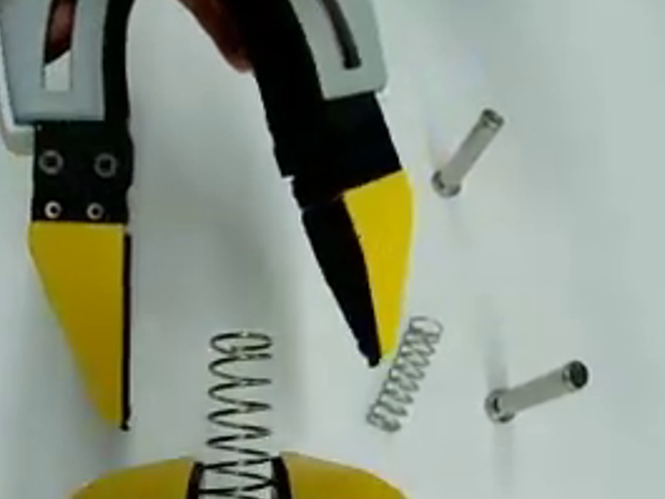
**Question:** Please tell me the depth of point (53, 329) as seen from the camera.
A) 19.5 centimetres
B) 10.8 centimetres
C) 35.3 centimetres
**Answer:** A)

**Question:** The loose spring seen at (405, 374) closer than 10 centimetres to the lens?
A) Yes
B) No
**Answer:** B)

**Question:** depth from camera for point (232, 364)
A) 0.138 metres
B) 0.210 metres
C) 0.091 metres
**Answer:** B)

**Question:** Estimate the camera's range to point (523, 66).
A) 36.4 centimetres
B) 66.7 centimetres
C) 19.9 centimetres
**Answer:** A)

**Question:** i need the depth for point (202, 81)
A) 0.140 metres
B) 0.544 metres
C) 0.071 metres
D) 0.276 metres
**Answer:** D)

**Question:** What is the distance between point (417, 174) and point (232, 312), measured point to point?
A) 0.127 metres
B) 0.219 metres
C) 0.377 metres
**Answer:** A)

